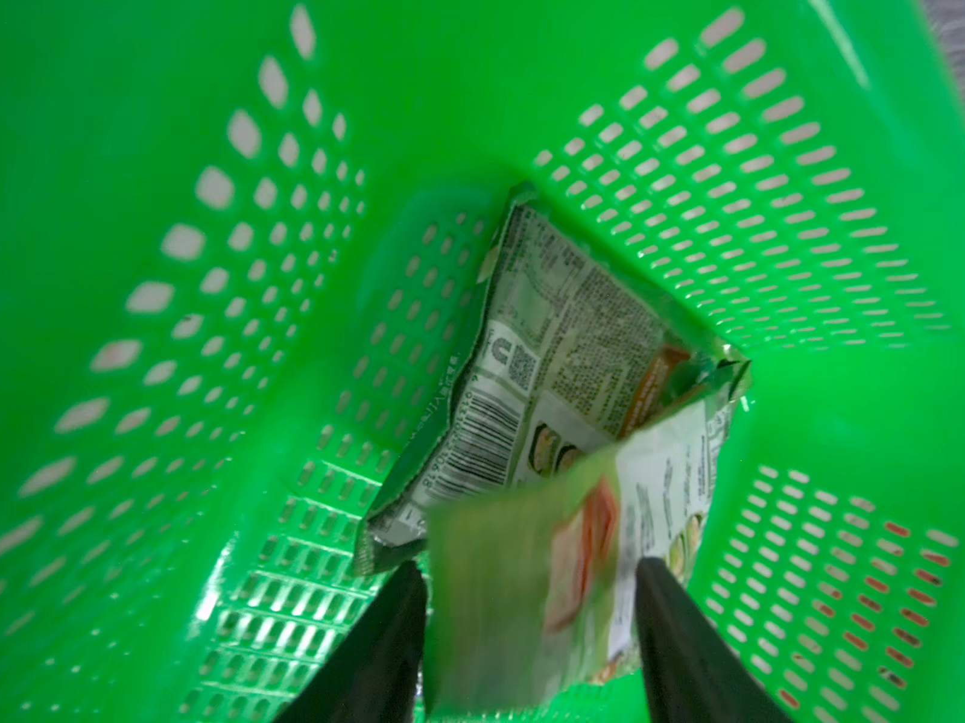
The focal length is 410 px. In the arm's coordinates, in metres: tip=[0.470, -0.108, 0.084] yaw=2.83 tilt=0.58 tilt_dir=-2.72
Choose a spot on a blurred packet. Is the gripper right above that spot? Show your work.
Blurred packet: at (503, 626)
Going straight down, the gripper lands at: (530, 581)
Gap right in the picture ≈ -0.011 m
Gap up in the picture ≈ 0.002 m
Picture right, in the arm's axes = (cos(yaw), sin(yaw)) = (cos(2.83), sin(2.83)) = (-0.952, 0.307)
Picture up, in the arm's axes = (-sin(yaw), cos(yaw)) = (-0.307, -0.952)
Move = gap right * picture right + gap up * picture up = -0.011 * (-0.952, 0.307) + 0.002 * (-0.307, -0.952) = (0.010, -0.005) m
Goal = tip + move = (0.470, -0.108) + (0.010, -0.005) = (0.480, -0.113) m
Length of the move = sqrt(0.010^2 + (-0.005)^2) = 0.011 m
Lined up (within 0.02 m)? 0.011 < 0.02, so yes
